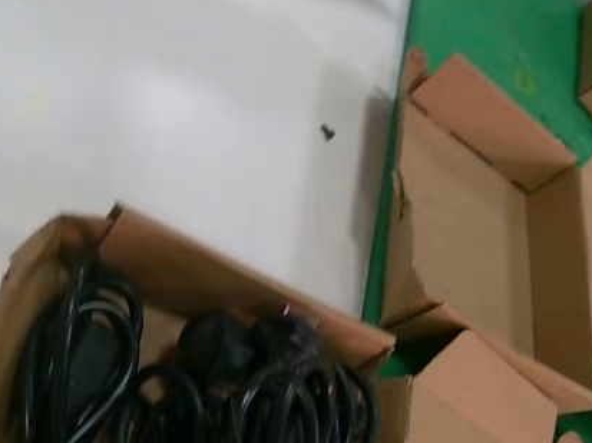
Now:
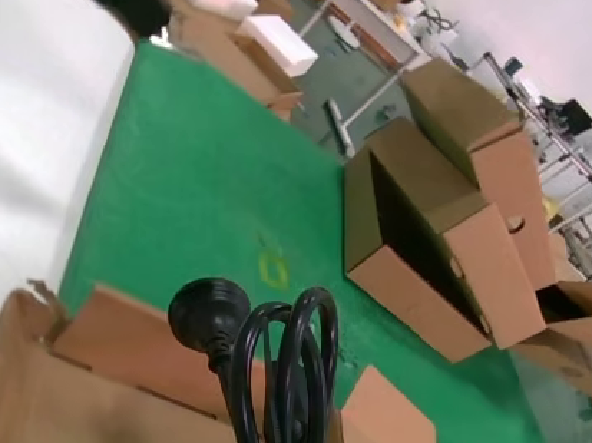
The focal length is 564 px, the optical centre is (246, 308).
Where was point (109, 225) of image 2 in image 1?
[425, 29]
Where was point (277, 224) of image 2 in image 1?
[528, 48]
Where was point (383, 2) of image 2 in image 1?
out of view
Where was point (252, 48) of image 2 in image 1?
out of view
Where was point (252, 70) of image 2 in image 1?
out of view
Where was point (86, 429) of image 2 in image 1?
[427, 146]
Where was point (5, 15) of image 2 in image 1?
out of view
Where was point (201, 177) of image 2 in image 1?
[477, 2]
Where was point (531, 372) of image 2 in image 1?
out of view
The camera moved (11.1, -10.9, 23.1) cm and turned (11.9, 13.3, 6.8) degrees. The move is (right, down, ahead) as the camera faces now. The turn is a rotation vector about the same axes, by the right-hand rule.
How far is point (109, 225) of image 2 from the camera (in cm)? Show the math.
Same point in image 1: (425, 29)
Lens distortion: small
Without the rotation = (425, 29) rotated by (-11.9, -13.3, -6.8) degrees = (257, 161)
Shift in x = 257 − 109 = 148 px
Pixels from centre = 257 − 246 = 11 px
Depth = (focal length × move right − pixels from centre × move ahead) / shift = (564 × 11.1 − 11 × 23.1) / 148 = (6260.4 − 254.1) / 148 = 6006.3 / 148 = 40.6 cm
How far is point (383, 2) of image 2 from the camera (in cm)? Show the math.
Same point in image 1: out of view, so can't triangulate
Estimated depth ≈ 268.0 cm
